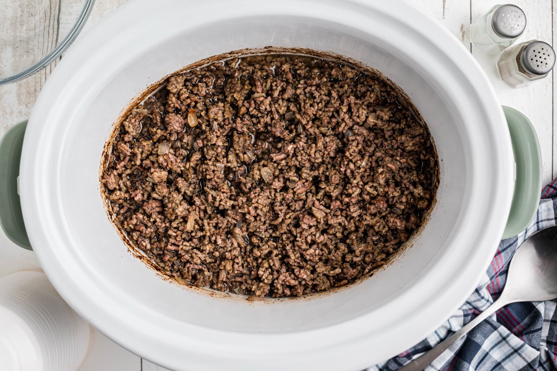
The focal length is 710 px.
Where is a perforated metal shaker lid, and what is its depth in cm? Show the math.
Pixel: (508, 21)
Opposite edges: (492, 16), (525, 26)
Size in the image = √((525 − 492)² + (26 − 16)²) = 34 px
Real size ≈ 3.2 cm
Distance = focal length × real size / size in the image = 710 × 3.2 / 34 = 66.8 cm
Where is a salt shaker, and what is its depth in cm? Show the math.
Pixel: (498, 28)
Opposite edges: (473, 44), (523, 11)
Size in the image = √((523 − 473)² + (44 − 11)²) = 60 px
Real size ≈ 5.6 cm
Distance = focal length × real size / size in the image = 710 × 5.6 / 60 = 66.3 cm
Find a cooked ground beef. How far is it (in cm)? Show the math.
Pixel: (271, 173)
Opposite edges: (104, 182), (435, 168)
Size in the image = √((435 − 104)² + (182 − 168)²) = 331 px
Real size ≈ 29.4 cm
Distance = focal length × real size / size in the image = 710 × 29.4 / 331 = 63.1 cm
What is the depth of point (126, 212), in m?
0.636
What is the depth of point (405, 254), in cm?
62.2
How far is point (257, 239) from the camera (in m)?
0.634
